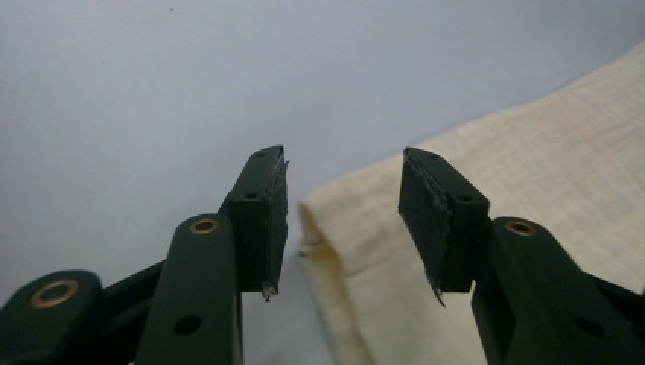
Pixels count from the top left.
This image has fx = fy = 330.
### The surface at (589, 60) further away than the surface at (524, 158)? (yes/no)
Yes.

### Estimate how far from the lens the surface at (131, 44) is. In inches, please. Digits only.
7.8

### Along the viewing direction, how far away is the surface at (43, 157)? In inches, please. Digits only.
6.0

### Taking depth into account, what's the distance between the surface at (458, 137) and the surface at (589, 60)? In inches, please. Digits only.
4.7

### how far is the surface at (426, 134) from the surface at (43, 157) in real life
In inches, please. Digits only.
7.3

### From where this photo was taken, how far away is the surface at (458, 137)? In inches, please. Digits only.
6.7

